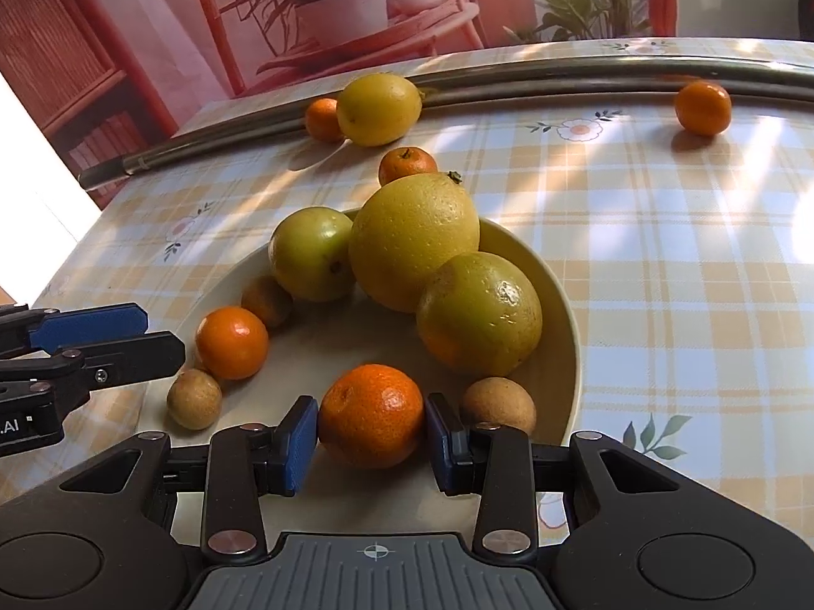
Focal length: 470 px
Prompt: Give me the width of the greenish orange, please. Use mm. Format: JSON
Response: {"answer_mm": 46}

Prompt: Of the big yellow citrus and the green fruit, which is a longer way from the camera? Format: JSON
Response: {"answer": "green fruit"}

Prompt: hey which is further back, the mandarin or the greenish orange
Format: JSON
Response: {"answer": "greenish orange"}

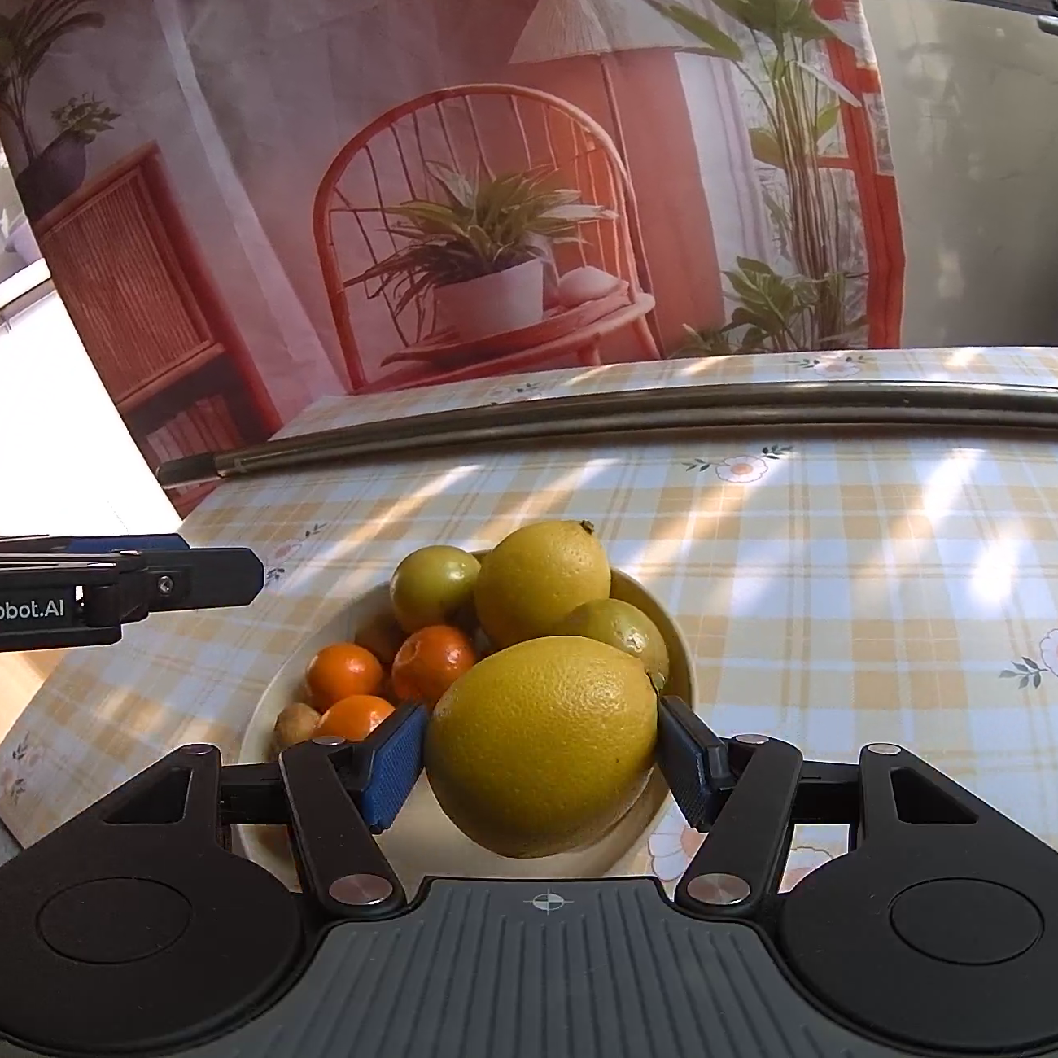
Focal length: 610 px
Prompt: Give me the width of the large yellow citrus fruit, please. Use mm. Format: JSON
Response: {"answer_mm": 46}

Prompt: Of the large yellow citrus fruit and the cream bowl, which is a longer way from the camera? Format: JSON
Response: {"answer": "cream bowl"}

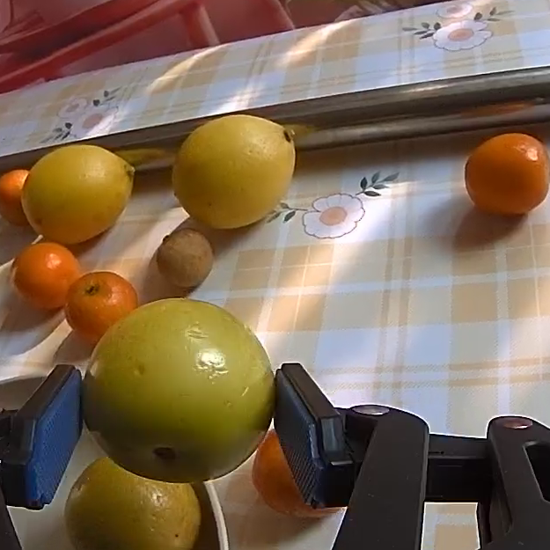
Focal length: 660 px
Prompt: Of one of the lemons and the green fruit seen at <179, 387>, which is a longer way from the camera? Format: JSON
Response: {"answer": "lemons"}

